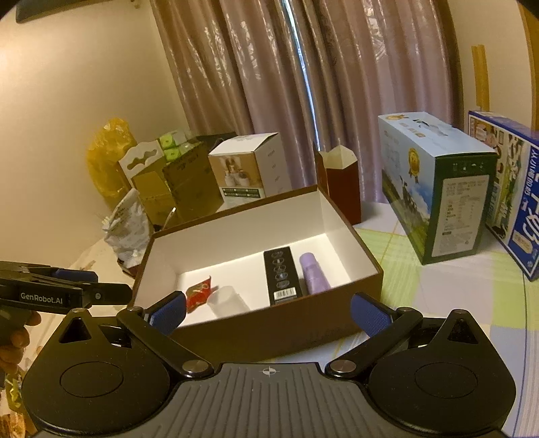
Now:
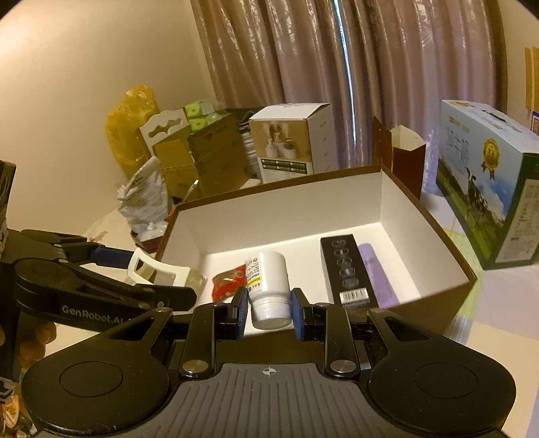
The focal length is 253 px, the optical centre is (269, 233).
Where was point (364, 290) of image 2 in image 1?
[293, 288]
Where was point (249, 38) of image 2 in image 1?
[215, 67]
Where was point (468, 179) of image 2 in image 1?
[402, 185]
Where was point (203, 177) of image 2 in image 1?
[179, 205]
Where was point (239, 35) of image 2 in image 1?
[206, 64]
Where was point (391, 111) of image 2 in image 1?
[352, 125]
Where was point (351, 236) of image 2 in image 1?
[288, 248]
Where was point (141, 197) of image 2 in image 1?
[125, 227]
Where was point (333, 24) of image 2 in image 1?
[291, 47]
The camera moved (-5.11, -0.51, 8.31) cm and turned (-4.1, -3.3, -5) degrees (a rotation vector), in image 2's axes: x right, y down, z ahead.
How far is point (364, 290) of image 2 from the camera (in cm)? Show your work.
Match in image 1: (293, 288)
Lens distortion: too large to triangulate
Estimated depth ≈ 23.8 cm
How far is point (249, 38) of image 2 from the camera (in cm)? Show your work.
Match in image 1: (215, 67)
Lens distortion: too large to triangulate
Estimated depth ≈ 117.7 cm
